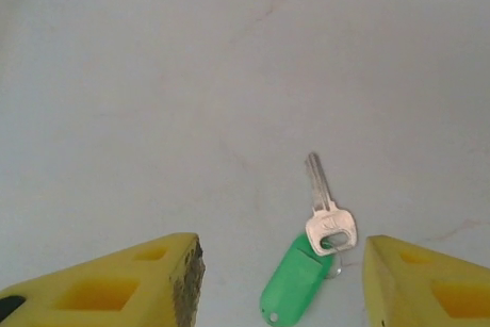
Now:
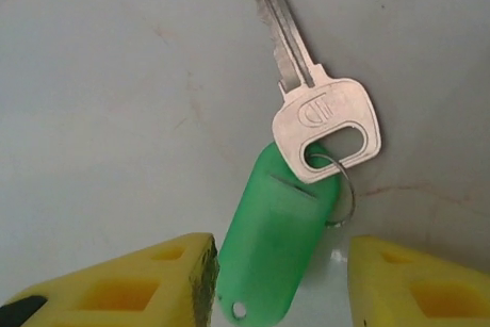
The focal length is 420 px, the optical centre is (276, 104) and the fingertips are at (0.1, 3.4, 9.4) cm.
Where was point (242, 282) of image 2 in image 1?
[280, 302]
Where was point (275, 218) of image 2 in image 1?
[300, 271]
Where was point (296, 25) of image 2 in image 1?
[325, 181]
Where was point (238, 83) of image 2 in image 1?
[288, 201]
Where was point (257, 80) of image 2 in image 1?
[300, 201]
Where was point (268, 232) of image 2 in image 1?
[298, 277]
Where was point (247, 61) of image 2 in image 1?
[296, 192]
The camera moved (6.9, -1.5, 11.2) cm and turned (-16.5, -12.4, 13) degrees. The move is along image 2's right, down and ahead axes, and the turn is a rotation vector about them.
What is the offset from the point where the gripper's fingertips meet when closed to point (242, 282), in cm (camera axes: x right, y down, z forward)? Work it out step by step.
Match in image 1: (280, 302)
Lens distortion: small
Corrected for the turn = (280, 302) rotated by (16.5, 12.4, -13) degrees = (398, 158)
Disparity in x = 398 − 242 = 156 px
Pixels from centre = 398 − 276 = 122 px
Depth = (focal length × move right − pixels from centre × move ahead) ÷ disparity = (420 × 6.9 − 122 × 11.2) ÷ 156 = (2898 − 1366.4) ÷ 156 = 1531.6 ÷ 156 = 9.8 cm
Right of the camera = (x − centre x) × depth ÷ focal length = (242 − 276) × 9.8 ÷ 420 = -0.8 cm
Down from the camera = (y − centre y) × depth ÷ focal length = (282 − 104) × 9.8 ÷ 420 = 4.2 cm
From the fingertips = (right, down, depth) − fingertips = (-0.8, 4.2, 9.8) − (0.1, 3.4, 9.4) = (-0.9, 0.8, 0.4) cm
If I closed now, would that point be between the fingertips? yes
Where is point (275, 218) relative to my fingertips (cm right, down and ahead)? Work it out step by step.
Match in image 1: (300, 271)
Lens distortion: small
Corrected for the turn = (300, 271) rotated by (16.5, 12.4, -13) degrees = (412, 127)
Disparity in x = 412 − 275 = 137 px
Pixels from centre = 412 − 276 = 136 px
Depth = (focal length × move right − pixels from centre × move ahead) ÷ disparity = (420 × 6.9 − 136 × 11.2) ÷ 137 = (2898 − 1523.2) ÷ 137 = 1374.8 ÷ 137 = 10.0 cm
Right of the camera = (x − centre x) × depth ÷ focal length = (275 − 276) × 10.0 ÷ 420 = 0.0 cm
Down from the camera = (y − centre y) × depth ÷ focal length = (218 − 104) × 10.0 ÷ 420 = 2.7 cm
From the fingertips = (right, down, depth) − fingertips = (0.0, 2.7, 10.0) − (0.1, 3.4, 9.4) = (-0.1, -0.7, 0.6) cm
If I closed now, would that point be between the fingertips? maybe
